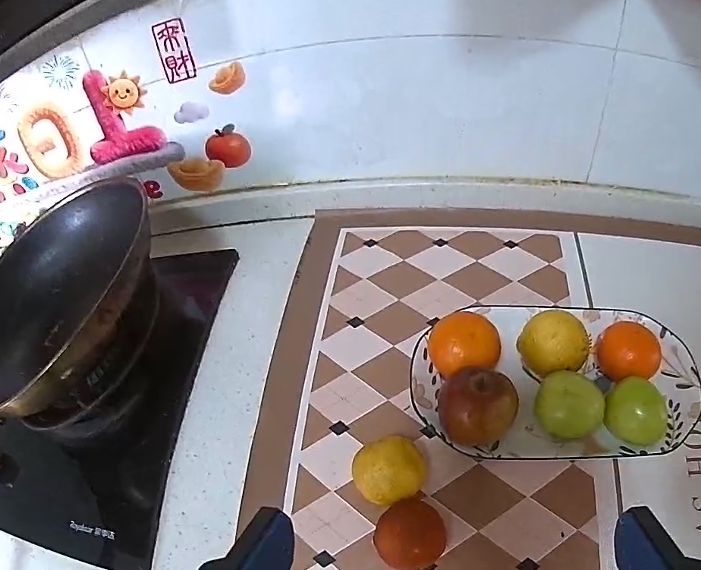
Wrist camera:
- What is the distance between the camera and the reddish apple located at x=476, y=404 in centimeters?
- about 33.3 cm
- Which is farther from the spot the photo was taken from, pixel x=229, y=421 or the dark orange located at x=409, y=533?
- pixel x=229, y=421
- Which is closer to the camera if you compare pixel x=186, y=452 and pixel x=412, y=118?
- pixel x=186, y=452
